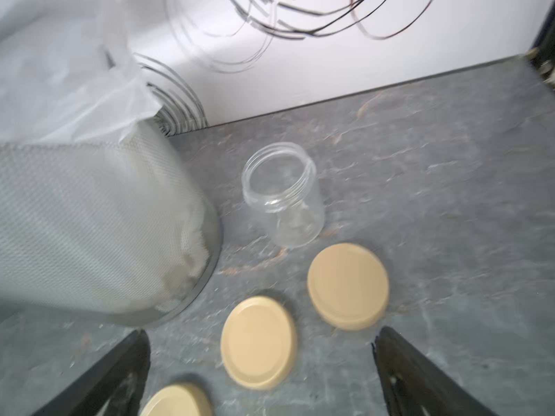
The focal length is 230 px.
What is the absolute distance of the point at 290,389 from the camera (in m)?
0.232

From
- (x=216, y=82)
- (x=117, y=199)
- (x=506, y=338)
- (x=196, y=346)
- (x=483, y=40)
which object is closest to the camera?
(x=117, y=199)

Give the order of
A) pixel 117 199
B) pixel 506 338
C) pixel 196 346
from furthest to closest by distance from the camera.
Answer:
pixel 196 346, pixel 506 338, pixel 117 199

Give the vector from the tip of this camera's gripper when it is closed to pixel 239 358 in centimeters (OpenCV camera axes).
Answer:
(-3.5, 9.6, 14.6)

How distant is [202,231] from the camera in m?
0.297

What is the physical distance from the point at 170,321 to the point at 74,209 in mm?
200

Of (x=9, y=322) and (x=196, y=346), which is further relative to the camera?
(x=9, y=322)

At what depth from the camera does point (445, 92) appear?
0.382m

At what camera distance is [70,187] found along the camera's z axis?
15.5cm

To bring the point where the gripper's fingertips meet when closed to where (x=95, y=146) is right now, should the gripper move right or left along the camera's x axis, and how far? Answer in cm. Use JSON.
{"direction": "left", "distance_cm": 12.5}

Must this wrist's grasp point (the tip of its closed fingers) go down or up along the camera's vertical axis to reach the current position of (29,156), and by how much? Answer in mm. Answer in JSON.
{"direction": "up", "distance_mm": 79}

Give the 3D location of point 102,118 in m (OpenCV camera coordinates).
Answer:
(-0.119, -0.057, 0.150)

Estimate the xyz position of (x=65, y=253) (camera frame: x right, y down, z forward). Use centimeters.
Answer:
(-16.7, 3.3, 17.3)

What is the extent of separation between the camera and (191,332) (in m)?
0.289

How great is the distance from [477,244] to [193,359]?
13.19 inches

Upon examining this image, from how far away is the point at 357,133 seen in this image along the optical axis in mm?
391

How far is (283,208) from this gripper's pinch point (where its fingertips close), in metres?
0.155

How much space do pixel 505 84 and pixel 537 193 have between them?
18.5cm

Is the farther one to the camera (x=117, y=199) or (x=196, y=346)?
(x=196, y=346)

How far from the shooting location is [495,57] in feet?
1.318

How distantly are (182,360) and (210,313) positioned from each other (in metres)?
0.056

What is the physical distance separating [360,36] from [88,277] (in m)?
0.495

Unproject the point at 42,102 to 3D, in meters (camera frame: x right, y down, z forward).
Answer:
(-0.135, -0.057, 0.124)

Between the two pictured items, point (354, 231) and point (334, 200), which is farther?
point (334, 200)

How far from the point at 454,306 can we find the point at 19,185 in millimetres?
356

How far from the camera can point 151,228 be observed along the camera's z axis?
0.730 feet

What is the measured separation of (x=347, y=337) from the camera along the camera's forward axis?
24.3 centimetres
